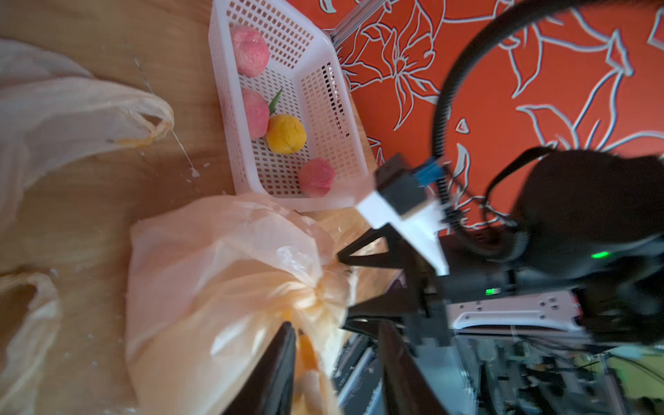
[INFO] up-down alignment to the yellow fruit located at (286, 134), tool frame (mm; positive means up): +7
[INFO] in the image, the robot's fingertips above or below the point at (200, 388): above
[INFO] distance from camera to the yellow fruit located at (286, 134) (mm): 383
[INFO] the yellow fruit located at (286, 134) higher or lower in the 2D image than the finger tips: higher
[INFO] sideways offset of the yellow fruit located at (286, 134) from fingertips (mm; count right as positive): -81
